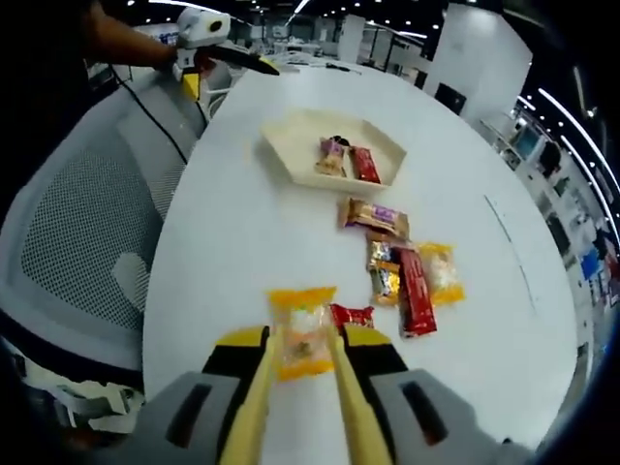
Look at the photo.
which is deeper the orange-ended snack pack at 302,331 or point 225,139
point 225,139
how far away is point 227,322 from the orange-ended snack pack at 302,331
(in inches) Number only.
2.5
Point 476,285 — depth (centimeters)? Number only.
19.2
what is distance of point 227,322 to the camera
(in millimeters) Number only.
149
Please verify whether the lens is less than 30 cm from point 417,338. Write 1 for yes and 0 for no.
1
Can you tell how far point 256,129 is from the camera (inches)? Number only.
12.4
